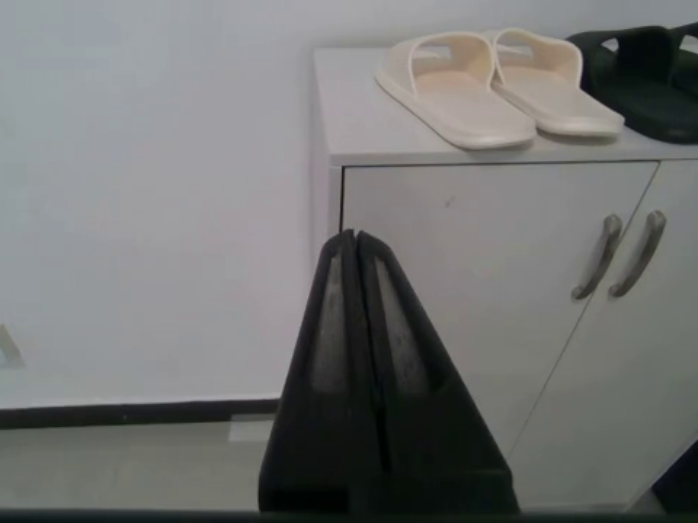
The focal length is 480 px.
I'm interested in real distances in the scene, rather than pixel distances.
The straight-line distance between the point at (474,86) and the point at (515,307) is 19.5 centimetres.
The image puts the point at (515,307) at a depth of 43.3 centimetres.
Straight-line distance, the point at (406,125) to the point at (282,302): 43.9 centimetres.
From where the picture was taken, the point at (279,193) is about 61.7 centimetres away.
